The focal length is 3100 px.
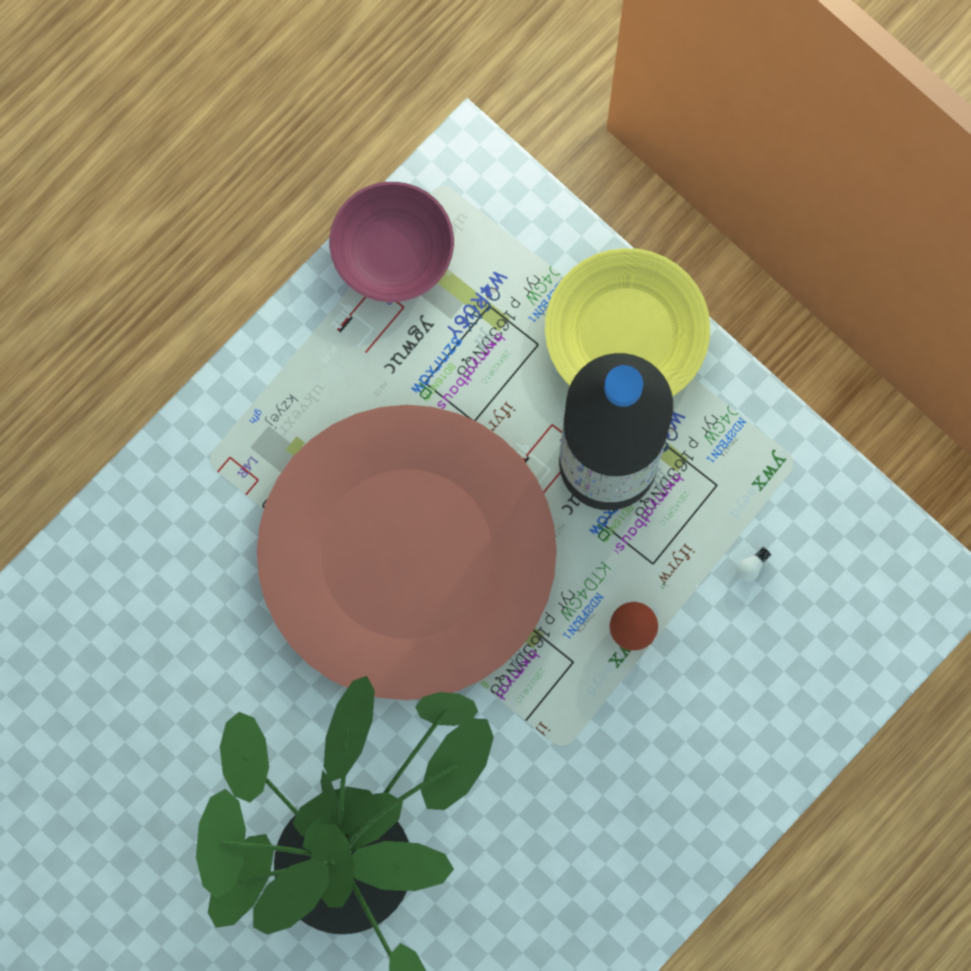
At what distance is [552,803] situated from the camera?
106.17 inches

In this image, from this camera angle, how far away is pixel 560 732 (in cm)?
270.8

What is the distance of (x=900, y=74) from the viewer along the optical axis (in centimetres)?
266.9

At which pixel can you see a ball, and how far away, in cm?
(633,625), 268.3 cm

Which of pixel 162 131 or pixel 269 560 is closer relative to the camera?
pixel 269 560

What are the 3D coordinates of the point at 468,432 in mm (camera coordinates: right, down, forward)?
(-15, -47, 2744)

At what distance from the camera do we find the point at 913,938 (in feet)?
10.918

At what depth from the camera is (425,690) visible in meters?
2.699

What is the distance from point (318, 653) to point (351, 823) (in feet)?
0.915

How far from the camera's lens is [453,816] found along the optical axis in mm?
2694

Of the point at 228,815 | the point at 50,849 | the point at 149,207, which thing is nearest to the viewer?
the point at 228,815

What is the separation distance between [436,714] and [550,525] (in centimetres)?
29.7

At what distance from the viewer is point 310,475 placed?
8.984ft

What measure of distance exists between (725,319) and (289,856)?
1094mm

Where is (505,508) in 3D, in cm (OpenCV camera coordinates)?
(1.8, 2.0, 273.6)

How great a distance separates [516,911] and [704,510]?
0.391 meters

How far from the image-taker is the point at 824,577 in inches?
107.69

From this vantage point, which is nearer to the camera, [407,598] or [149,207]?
[407,598]
